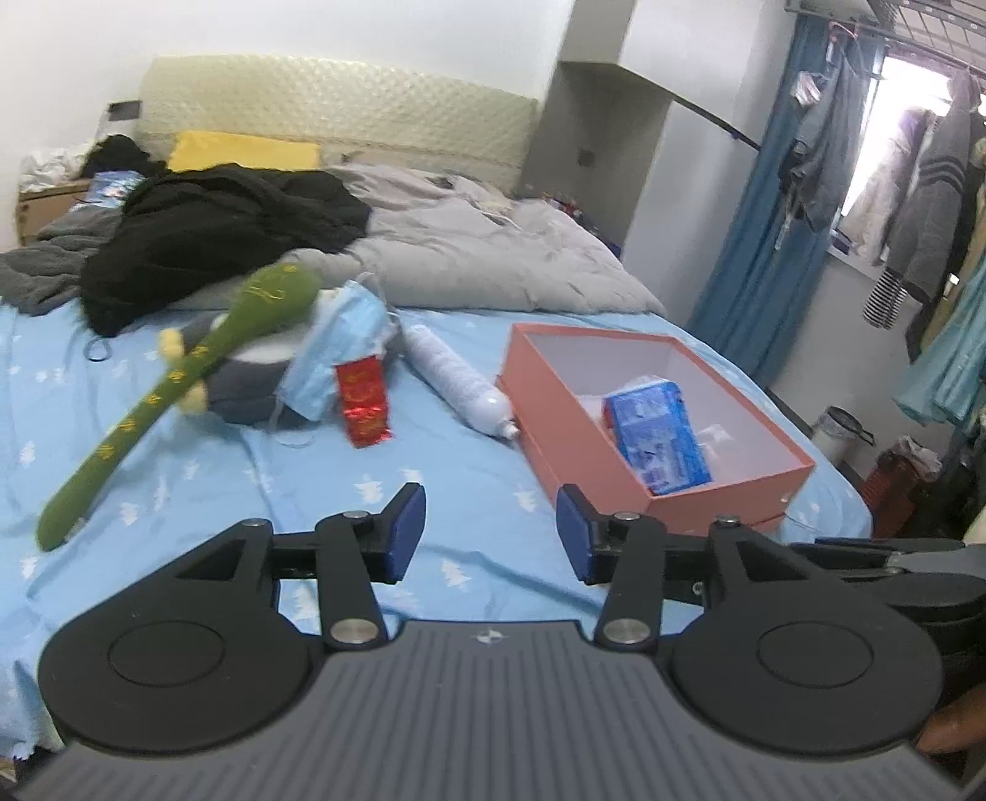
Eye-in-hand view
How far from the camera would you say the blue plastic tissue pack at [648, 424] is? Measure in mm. I'd say 528 millimetres.
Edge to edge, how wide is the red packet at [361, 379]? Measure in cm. The red packet at [361, 379]: about 5.5 centimetres.
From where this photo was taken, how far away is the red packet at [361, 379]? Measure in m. 0.524 metres from the camera.
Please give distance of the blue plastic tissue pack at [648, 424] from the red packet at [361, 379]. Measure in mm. About 342 millimetres, straight-line.
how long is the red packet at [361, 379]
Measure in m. It's about 0.099 metres long.
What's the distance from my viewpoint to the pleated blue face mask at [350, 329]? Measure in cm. Estimated at 53.8 centimetres.
